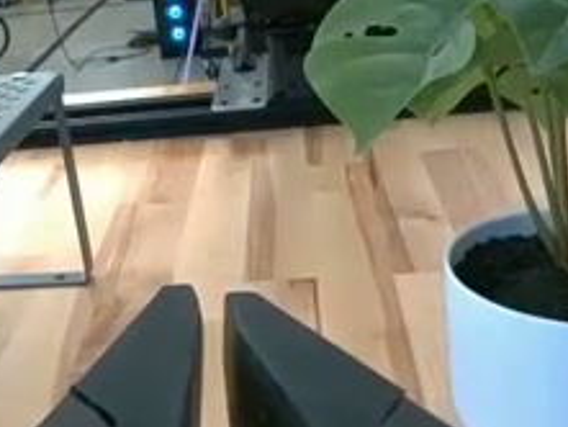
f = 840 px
pixel x=484, y=320 camera depth: 334 millimeters
pixel x=186, y=361 z-depth: 83 millimeters
foreground pick, pixel x=11, y=225 vs pixel x=19, y=304: Pixel x=19, y=304
camera-to-pixel x=484, y=369 distance: 347 millimeters
depth reading for pixel x=312, y=153: 599 millimeters
camera range to pixel x=402, y=363: 396 millimeters
